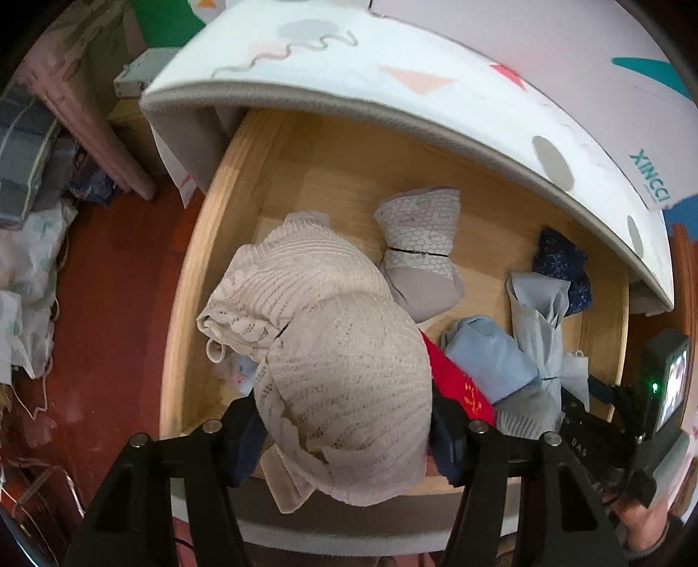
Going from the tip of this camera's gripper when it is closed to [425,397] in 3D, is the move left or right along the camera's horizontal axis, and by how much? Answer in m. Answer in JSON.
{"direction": "right", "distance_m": 0.026}

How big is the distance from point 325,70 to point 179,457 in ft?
0.486

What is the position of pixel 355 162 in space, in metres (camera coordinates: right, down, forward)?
(0.010, -0.124, 0.219)

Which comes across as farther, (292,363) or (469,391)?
(469,391)

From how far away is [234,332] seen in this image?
10.4 cm

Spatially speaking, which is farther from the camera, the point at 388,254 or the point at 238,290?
the point at 388,254

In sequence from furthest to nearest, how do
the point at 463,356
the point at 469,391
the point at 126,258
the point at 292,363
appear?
the point at 126,258, the point at 463,356, the point at 469,391, the point at 292,363

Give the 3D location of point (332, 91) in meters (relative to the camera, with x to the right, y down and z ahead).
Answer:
(-0.005, -0.076, 0.076)

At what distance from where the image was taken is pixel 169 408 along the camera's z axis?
0.392ft

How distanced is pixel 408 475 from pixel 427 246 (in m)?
0.142

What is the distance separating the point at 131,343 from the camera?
464mm

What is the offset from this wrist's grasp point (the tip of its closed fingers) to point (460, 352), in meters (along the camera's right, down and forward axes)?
(0.085, 0.004, 0.051)

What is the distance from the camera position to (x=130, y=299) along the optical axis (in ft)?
1.546

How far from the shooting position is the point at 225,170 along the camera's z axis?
13.5cm

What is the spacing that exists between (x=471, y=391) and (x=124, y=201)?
794mm

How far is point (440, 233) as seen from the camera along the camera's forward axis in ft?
0.571

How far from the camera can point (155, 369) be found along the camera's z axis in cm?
46.9

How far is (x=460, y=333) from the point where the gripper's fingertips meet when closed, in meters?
0.102

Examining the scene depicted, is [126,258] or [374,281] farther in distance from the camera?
[126,258]

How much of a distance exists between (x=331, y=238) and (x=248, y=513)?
0.138 meters

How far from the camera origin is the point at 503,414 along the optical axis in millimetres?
166

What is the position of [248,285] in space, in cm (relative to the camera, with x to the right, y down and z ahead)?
(-4.1, -0.6, 10.8)

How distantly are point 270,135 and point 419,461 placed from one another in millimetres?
214

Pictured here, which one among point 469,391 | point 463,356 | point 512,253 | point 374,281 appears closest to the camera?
point 374,281

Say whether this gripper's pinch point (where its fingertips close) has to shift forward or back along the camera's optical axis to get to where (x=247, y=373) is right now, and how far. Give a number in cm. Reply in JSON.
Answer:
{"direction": "forward", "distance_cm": 2.5}

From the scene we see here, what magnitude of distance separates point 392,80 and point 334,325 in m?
0.099

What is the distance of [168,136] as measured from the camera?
4.09 inches
